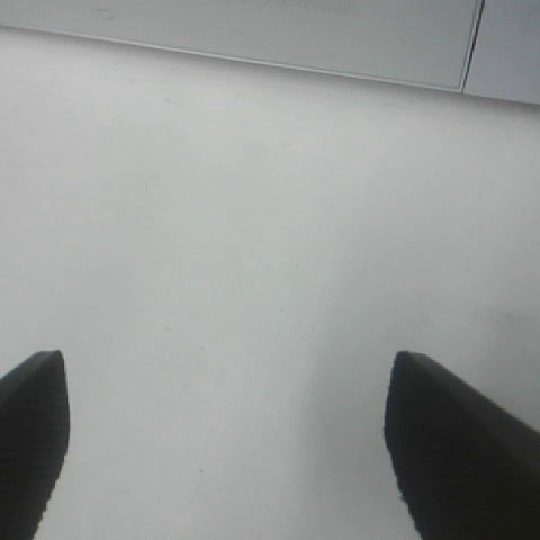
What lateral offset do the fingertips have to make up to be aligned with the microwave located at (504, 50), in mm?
106 mm to the right

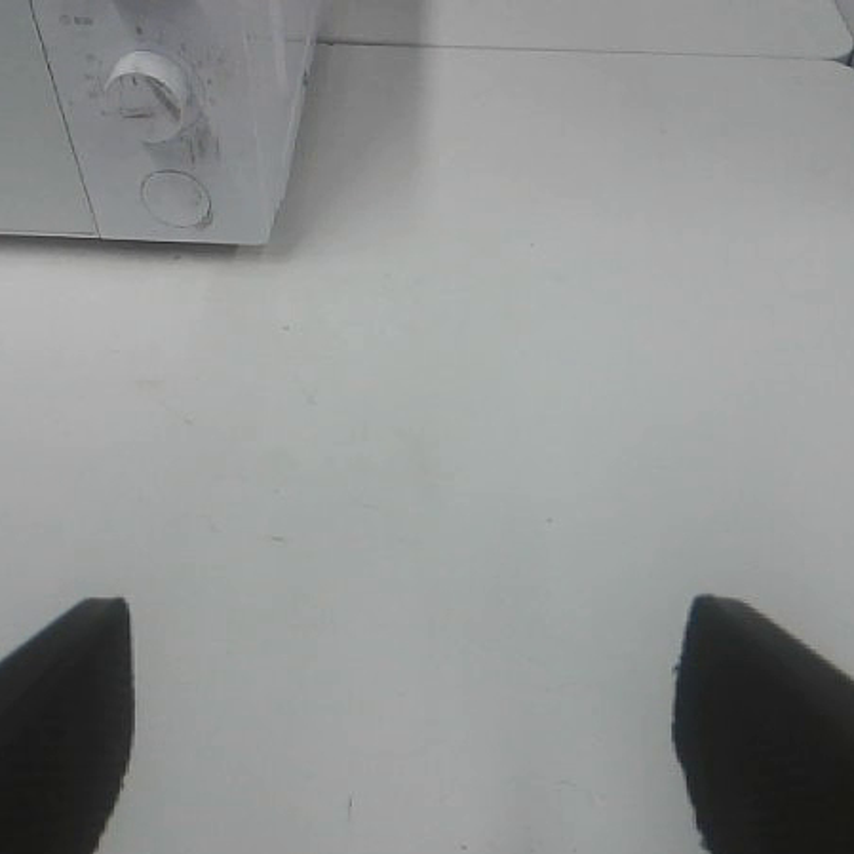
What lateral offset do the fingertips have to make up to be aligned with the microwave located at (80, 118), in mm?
150 mm to the left

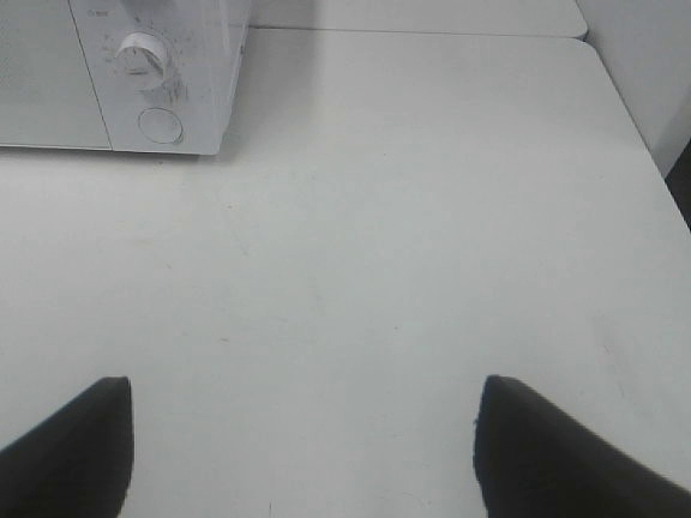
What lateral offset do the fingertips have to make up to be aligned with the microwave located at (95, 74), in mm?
154 mm to the left

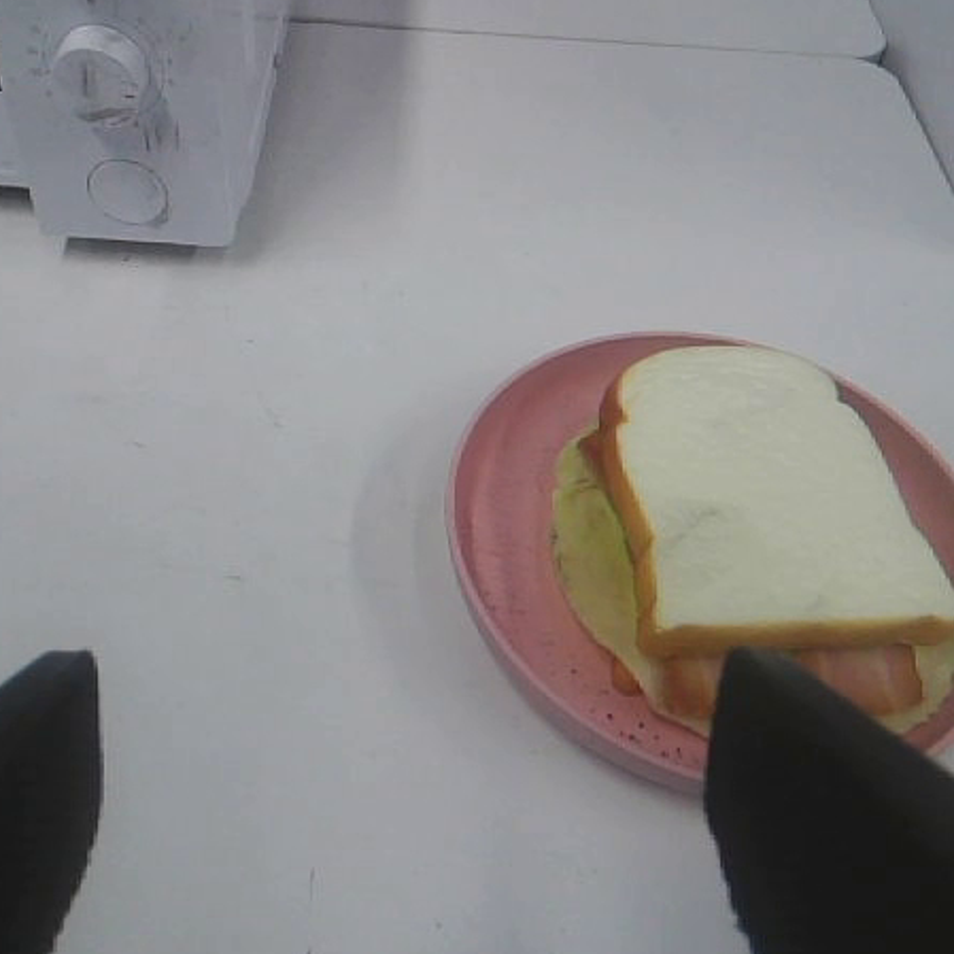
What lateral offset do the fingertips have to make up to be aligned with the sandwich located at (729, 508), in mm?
121 mm to the right

